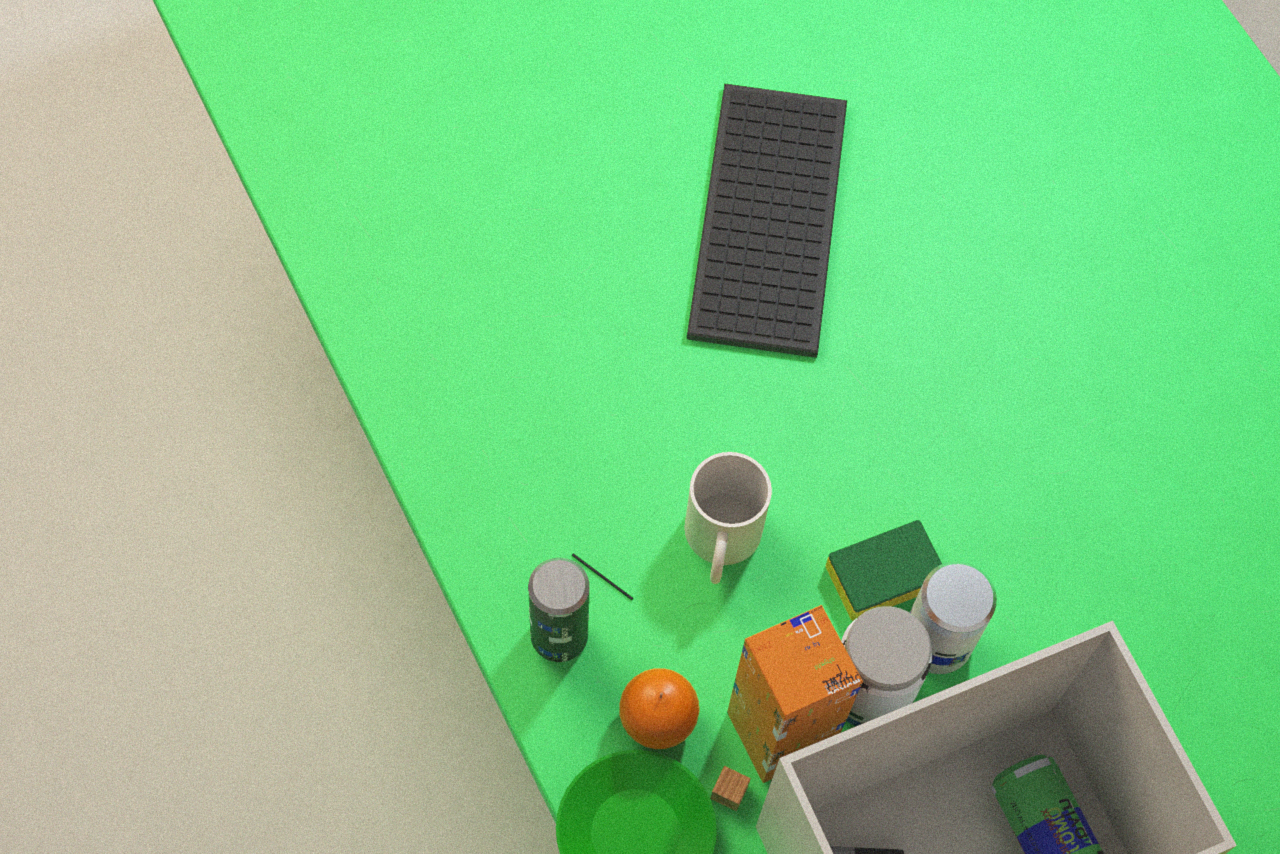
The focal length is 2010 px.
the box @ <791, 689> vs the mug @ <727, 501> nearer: the box
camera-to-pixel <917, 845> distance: 1.77 meters
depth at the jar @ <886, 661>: 1.72 meters
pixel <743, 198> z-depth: 2.04 meters
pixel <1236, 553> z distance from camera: 1.91 meters
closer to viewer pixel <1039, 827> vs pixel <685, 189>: pixel <1039, 827>
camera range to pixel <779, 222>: 2.03 meters
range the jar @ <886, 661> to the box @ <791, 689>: 0.13 meters
